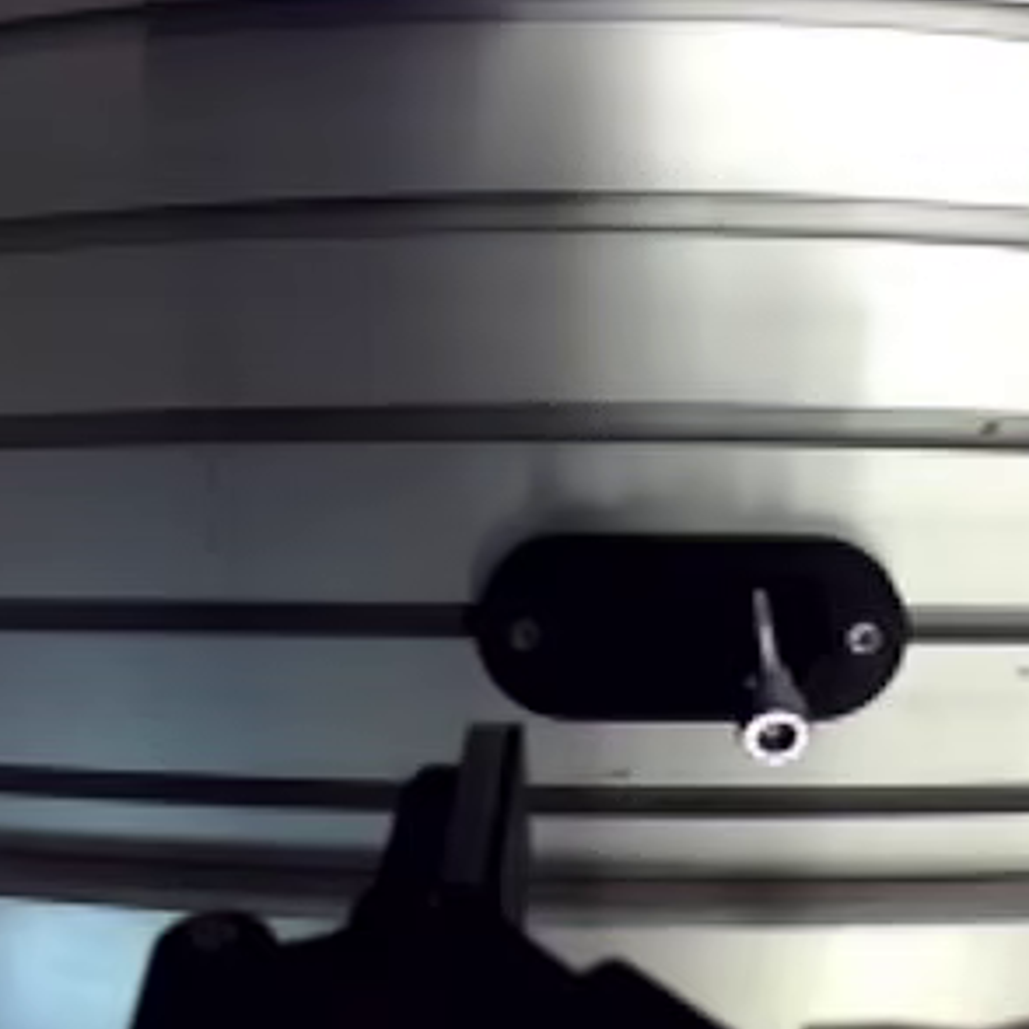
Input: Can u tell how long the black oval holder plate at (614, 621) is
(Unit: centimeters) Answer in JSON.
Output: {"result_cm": 10.4}
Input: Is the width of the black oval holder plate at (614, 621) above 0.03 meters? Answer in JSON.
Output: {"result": true}
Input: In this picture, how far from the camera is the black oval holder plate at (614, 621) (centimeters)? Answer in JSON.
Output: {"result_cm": 32.0}
